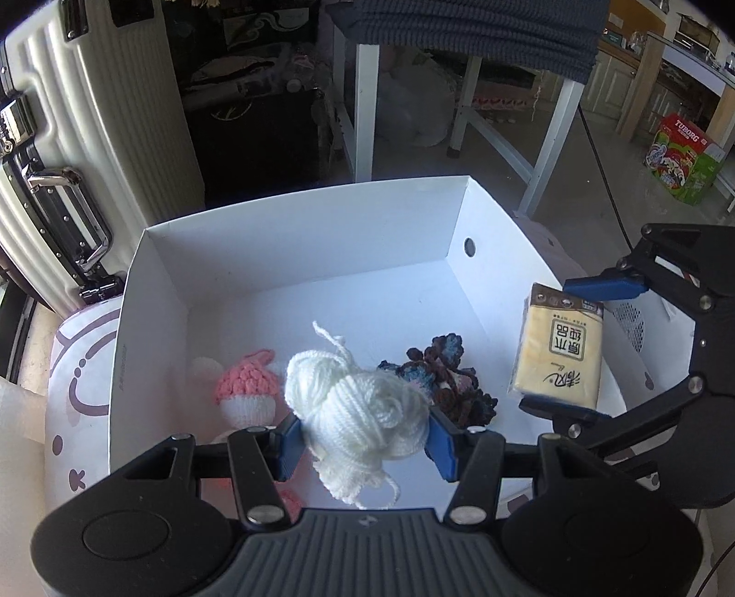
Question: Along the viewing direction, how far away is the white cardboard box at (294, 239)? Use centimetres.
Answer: 30.3 cm.

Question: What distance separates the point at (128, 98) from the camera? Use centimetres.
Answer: 23.3 cm.

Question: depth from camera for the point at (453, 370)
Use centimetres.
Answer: 25.8 cm.

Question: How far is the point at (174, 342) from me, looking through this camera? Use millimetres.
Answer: 281 mm.

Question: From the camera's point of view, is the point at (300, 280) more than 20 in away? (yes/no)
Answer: No.

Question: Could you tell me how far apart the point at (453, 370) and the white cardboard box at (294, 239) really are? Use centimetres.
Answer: 18.3 cm.

